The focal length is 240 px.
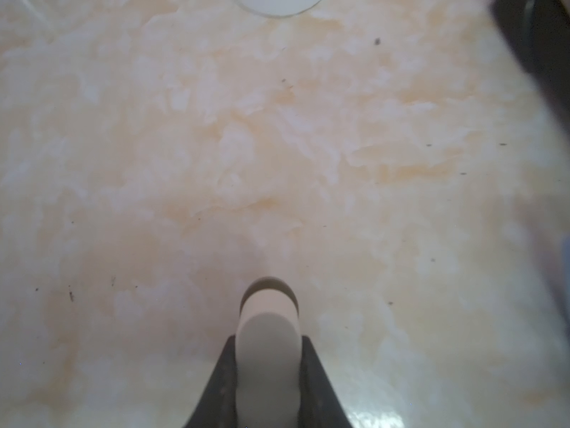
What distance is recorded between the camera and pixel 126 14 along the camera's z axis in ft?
0.56

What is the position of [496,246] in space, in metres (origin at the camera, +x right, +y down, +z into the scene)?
(0.128, 0.019, 0.157)

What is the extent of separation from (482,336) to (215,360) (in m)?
0.15

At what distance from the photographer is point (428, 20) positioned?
7.17 inches

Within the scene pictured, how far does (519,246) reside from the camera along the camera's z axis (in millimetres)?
157

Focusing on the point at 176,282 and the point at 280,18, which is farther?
the point at 280,18

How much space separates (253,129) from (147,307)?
0.408ft

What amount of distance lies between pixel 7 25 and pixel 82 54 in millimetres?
66

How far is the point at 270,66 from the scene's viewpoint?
17.0 cm

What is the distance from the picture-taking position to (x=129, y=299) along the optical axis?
0.14 meters

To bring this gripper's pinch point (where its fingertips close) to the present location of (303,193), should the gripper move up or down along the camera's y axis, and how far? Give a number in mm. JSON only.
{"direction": "up", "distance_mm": 63}

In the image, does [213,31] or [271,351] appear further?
[213,31]

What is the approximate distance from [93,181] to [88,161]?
0.01 m

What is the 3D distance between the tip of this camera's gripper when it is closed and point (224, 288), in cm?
5.8

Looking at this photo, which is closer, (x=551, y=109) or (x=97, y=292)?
(x=97, y=292)

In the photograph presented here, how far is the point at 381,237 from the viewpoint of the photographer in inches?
6.04

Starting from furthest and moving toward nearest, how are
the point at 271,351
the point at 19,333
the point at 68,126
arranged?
the point at 68,126
the point at 19,333
the point at 271,351

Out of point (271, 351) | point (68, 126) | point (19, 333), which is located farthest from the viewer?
point (68, 126)

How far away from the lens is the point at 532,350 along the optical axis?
0.15 metres

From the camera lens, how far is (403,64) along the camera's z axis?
17.5 centimetres

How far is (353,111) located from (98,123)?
0.576 feet

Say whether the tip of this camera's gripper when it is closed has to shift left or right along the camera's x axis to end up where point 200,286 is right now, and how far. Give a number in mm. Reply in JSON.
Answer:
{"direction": "left", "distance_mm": 44}

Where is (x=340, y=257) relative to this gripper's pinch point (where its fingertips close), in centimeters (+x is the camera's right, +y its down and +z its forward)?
(4.1, -2.6, 5.6)

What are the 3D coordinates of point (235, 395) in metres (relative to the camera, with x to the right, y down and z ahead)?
(-0.016, 0.055, 0.076)

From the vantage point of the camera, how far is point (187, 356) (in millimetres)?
135

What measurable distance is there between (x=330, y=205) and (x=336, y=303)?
56mm

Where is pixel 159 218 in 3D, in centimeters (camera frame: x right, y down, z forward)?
(-8.1, 0.3, 14.8)
